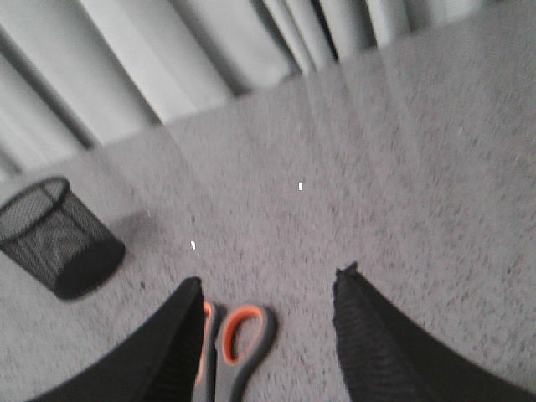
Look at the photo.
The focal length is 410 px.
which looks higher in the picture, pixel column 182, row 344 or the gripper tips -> the gripper tips
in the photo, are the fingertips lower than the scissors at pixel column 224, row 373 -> no
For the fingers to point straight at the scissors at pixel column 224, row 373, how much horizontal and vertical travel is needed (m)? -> 0.030 meters to the left, 0.136 meters down
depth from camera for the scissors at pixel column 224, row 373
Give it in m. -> 0.272 meters
